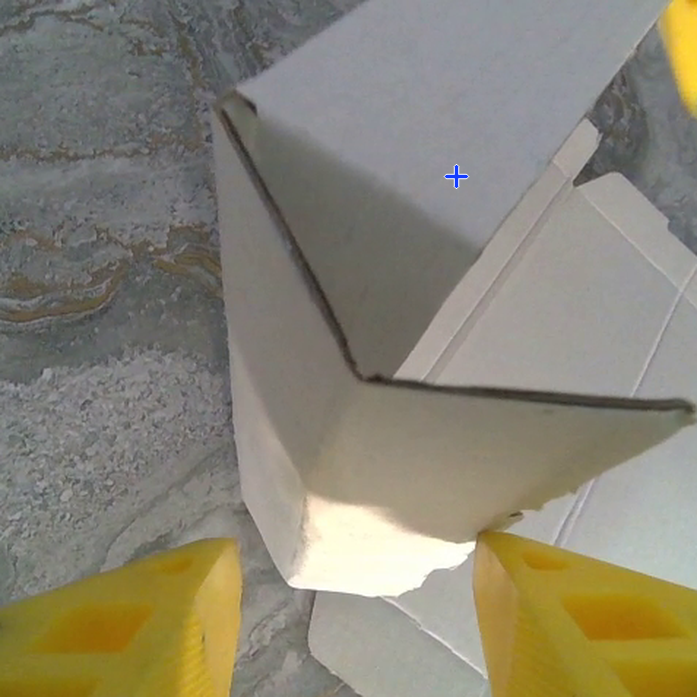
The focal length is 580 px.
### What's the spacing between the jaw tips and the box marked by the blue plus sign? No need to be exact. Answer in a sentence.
The fingertips are 0.07 m from the box marked by the blue plus sign.

